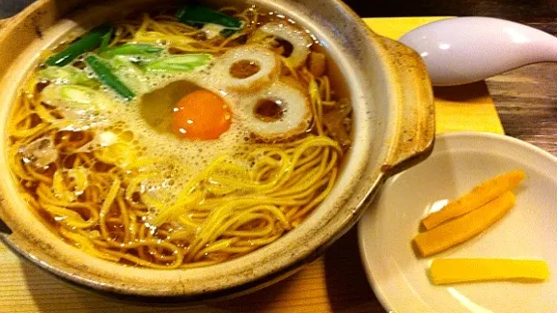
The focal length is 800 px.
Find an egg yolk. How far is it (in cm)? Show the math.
Location: (201, 116)
Endpoints: (173, 118), (230, 113)
Apparent span = sqrt((230 - 173)^2 + (118 - 113)^2) = 57 px
Physical span: about 3.1 cm
Distance = focal length * physical span / apparent span = 800 * 3.1 / 57 = 43.5 cm
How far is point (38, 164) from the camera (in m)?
0.405
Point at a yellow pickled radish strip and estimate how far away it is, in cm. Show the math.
Location: (487, 270)
Endpoints: (429, 270), (547, 270)
Apparent span = 547 - 429 = 118 px
Physical span: about 5.9 cm
Distance = focal length * physical span / apparent span = 800 * 5.9 / 118 = 40.0 cm
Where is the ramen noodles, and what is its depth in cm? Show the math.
Location: (179, 135)
Endpoints: (11, 161), (349, 109)
Apparent span = sqrt((349 - 11)^2 + (161 - 109)^2) = 342 px
Physical span: about 18.2 cm
Distance = focal length * physical span / apparent span = 800 * 18.2 / 342 = 42.6 cm
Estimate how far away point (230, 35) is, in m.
0.477
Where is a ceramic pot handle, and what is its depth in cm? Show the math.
Location: (410, 108)
Endpoints: (407, 46), (411, 165)
Apparent span = sqrt((411 - 407)^2 + (165 - 46)^2) = 119 px
Physical span: about 5.6 cm
Distance = focal length * physical span / apparent span = 800 * 5.6 / 119 = 37.6 cm
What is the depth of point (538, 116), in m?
0.488
